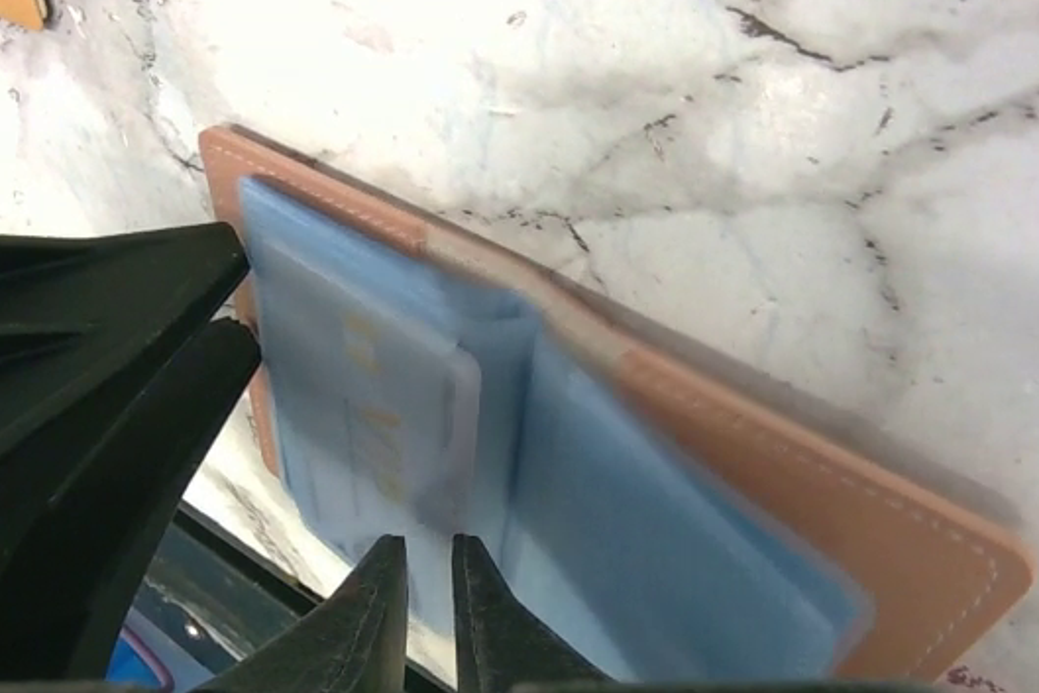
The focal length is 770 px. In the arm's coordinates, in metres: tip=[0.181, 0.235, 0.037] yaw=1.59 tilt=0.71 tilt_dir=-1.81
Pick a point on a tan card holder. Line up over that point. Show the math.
Tan card holder: pixel (941, 572)
Where the gripper would land: (477, 509)
Error right in the picture ≈ 0.077 m
Error up in the picture ≈ 0.031 m, ignoring height (the point only appears below the landing spot because of the viewpoint)
Picture right, in the arm's axes = (cos(yaw), sin(yaw)) = (cos(1.59), sin(1.59)) = (-0.019, 1.000)
Picture up, in the arm's axes = (-sin(yaw), cos(yaw)) = (-1.000, -0.019)
Move = error right × picture right + error up × picture up = 0.077 × (-0.019, 1.000) + 0.031 × (-1.000, -0.019) = (-0.032, 0.076) m
Goal = tip + move = (0.181, 0.235) + (-0.032, 0.076) = (0.149, 0.311) m
Length of the move = √((-0.032)² + 0.076²) = 0.082 m
Lined up before moving (within 0.02 m)? 0.082 ≥ 0.02, so no
